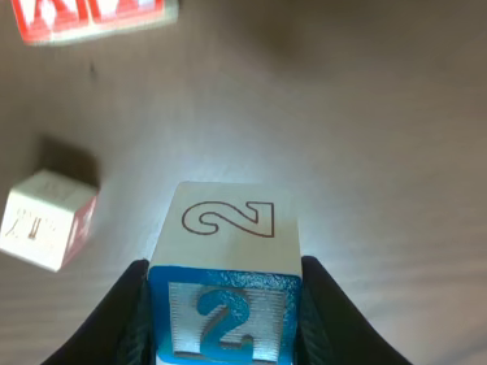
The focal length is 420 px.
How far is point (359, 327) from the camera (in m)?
0.063
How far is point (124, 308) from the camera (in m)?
0.072
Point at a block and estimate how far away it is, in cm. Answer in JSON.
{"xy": [225, 273], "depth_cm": 7.9}
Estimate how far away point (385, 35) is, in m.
0.182
